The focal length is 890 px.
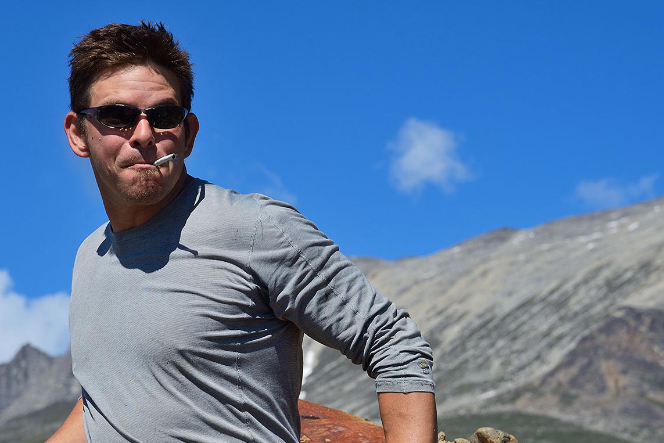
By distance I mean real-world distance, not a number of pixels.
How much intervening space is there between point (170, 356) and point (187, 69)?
1.00 metres

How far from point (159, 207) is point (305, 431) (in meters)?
2.80

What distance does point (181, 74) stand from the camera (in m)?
3.04

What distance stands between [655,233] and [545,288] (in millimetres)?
10941

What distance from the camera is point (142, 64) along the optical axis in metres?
2.96

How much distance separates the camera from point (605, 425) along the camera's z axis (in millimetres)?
33866

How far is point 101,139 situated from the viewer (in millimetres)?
2929

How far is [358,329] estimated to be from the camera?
8.21 feet

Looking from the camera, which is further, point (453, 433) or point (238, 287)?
point (453, 433)

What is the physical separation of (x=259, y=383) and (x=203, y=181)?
74 cm

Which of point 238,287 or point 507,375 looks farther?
point 507,375

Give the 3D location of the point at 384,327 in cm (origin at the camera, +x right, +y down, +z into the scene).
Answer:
(15, 30, 251)

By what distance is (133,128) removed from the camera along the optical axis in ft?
9.44

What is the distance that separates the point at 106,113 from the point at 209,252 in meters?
0.60

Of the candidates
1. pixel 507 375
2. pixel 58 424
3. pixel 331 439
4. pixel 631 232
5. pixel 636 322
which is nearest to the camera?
pixel 331 439

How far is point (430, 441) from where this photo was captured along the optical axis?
238cm

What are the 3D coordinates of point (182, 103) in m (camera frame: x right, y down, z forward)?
(-0.50, -0.39, 3.03)

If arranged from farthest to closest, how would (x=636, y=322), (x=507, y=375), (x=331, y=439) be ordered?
(x=507, y=375) → (x=636, y=322) → (x=331, y=439)

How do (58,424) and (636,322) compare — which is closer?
(636,322)

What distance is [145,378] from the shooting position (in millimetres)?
2653

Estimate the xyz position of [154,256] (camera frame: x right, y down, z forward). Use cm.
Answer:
(-55, 11, 280)

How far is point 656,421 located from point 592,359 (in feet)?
18.4

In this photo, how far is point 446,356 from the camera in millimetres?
60690
